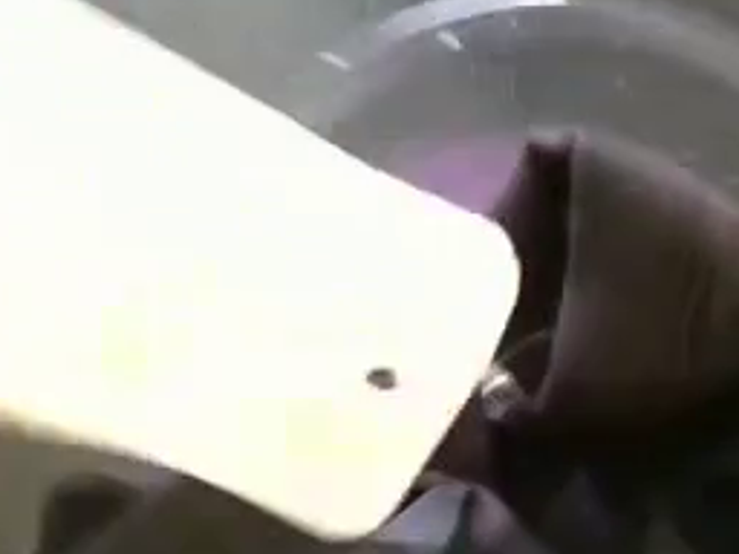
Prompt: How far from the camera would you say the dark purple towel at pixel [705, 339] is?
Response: 10.1 cm

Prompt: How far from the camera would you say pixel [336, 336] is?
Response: 10.7 cm

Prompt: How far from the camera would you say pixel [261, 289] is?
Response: 10.8 cm

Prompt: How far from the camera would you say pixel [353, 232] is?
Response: 11.0 cm

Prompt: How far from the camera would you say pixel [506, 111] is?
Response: 19.0 cm

